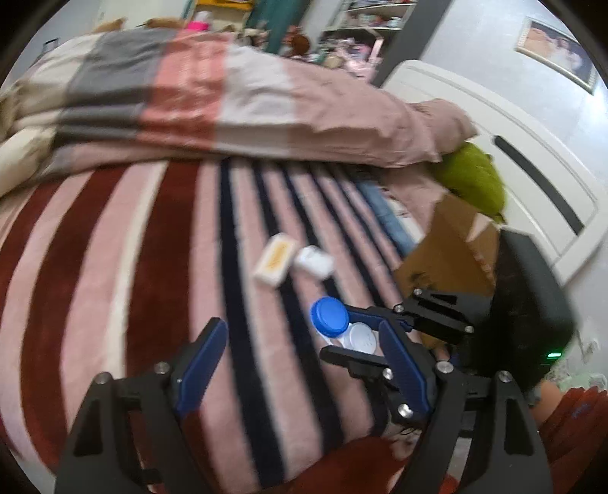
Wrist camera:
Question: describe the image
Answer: A black gripper with blue pads is in front of a bed with striped bedding, with a second similar gripper at right near a blue-capped bottle, a few small white items on the sheet, and a cardboard box near the white headboard.

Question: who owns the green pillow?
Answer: Can't tell who owns it from the photo.

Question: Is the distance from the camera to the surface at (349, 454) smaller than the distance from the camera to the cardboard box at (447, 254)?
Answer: yep

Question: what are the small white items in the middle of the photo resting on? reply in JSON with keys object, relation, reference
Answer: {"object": "small white items", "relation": "on", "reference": "striped bed sheet"}

